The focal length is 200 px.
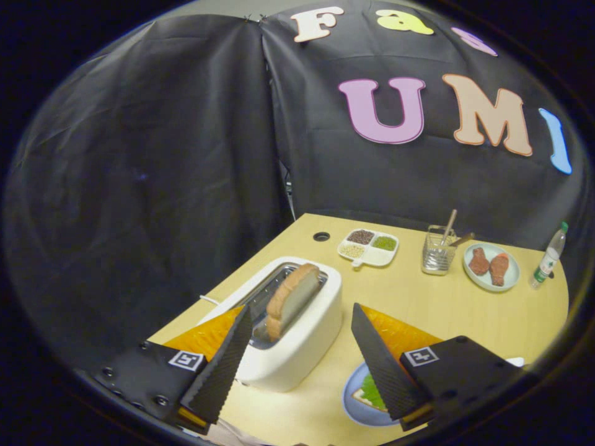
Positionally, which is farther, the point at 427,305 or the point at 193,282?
the point at 193,282

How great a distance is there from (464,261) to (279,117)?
0.936 m

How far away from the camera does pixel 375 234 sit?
614mm

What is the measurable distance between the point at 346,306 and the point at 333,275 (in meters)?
0.196

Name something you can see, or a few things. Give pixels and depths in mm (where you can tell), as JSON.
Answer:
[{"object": "white toaster", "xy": [299, 337], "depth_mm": 177}, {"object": "orange mat", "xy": [399, 331], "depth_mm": 89}, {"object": "blue plate", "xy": [351, 404]}, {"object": "bottle", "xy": [548, 256]}]

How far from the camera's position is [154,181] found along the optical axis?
51.1 centimetres

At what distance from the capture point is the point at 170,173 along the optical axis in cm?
54.7

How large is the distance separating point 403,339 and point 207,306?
501mm

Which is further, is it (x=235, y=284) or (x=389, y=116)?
(x=389, y=116)

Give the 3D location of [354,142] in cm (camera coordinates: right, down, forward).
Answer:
(22.2, -36.8, 73.0)

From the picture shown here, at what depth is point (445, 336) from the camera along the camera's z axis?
25.9cm

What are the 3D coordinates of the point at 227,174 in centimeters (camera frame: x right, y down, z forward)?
(-24.8, -19.9, 67.5)

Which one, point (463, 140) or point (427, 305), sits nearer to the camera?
point (427, 305)

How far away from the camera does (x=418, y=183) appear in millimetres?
665

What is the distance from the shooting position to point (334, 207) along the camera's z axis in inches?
36.20

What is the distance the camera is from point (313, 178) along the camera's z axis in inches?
35.65

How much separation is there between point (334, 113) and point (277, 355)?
87.2 cm

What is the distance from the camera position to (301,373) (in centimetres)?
21.7
